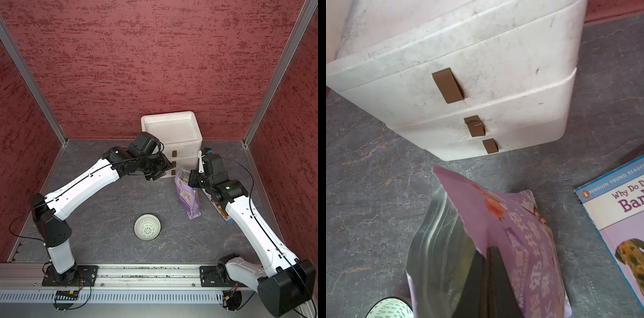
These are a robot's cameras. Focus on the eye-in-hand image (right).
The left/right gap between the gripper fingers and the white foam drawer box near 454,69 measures 1.3 inches left.
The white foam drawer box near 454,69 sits 6.9 inches from the camera.
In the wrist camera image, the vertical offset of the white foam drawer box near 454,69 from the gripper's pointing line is 3.2 inches up.
